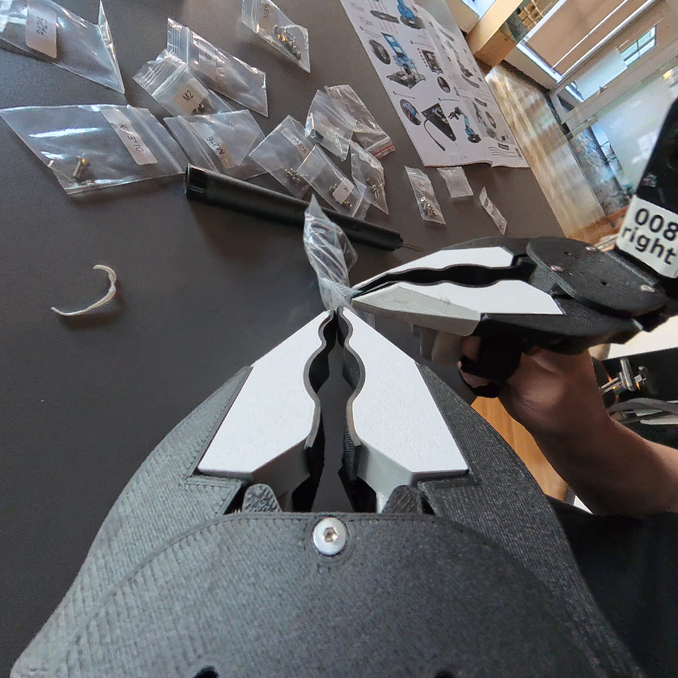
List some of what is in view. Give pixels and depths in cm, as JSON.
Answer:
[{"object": "printed sheet", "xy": [440, 91], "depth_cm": 39.0}]

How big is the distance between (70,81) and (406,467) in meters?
0.23

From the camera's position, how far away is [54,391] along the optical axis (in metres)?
0.11

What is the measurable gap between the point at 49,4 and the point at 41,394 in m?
0.19

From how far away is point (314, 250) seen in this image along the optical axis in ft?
0.49

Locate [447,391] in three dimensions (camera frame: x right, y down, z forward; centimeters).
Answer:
(3.3, 1.6, 8.6)

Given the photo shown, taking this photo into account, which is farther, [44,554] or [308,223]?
[308,223]

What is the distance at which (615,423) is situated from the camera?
198 mm

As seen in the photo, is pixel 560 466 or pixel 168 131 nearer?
pixel 168 131

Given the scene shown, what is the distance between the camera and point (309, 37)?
26.7 cm

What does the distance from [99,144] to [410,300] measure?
16.8 cm

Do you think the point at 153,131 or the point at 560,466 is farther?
the point at 560,466

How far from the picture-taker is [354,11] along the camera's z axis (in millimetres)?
333

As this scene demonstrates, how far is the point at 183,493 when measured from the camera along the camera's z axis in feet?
0.20

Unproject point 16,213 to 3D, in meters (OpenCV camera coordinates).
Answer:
(-0.129, -0.050, 0.114)

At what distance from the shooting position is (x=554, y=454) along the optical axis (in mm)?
211

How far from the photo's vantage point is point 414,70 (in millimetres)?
373
